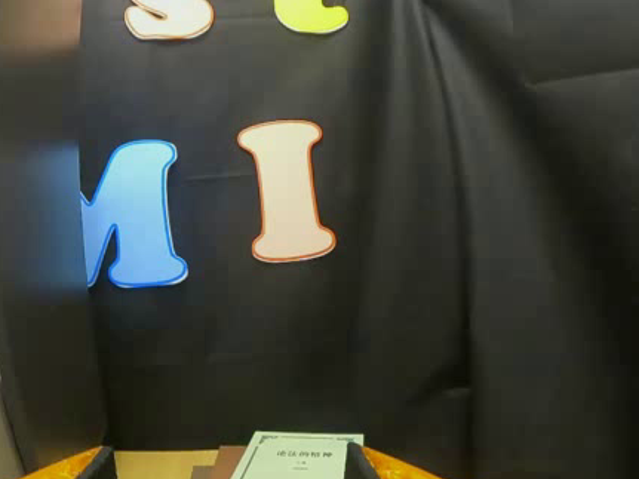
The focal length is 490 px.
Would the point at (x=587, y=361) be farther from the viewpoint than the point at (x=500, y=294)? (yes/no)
no
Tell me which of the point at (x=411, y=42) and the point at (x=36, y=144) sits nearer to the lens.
the point at (x=36, y=144)
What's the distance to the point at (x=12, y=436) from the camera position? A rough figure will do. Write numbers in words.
thirty-four centimetres
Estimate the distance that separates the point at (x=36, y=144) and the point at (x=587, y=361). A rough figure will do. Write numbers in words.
eighty-six centimetres
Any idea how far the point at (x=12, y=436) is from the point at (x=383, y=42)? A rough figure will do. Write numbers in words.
one hundred two centimetres
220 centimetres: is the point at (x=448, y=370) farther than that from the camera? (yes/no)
no
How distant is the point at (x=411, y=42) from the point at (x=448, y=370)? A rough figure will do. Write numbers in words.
seventy-six centimetres
